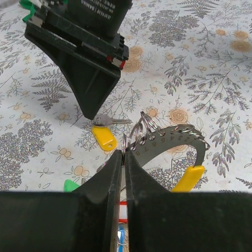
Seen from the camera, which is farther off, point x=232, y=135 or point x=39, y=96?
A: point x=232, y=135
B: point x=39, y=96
B
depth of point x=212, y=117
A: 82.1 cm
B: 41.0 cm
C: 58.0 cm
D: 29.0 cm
D
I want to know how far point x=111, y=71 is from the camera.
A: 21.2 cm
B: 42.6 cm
A
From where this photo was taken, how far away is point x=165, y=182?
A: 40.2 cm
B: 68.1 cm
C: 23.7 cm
C
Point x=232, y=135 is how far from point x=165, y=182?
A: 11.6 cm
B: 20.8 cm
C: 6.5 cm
A
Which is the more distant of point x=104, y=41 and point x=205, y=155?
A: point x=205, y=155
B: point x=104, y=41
A
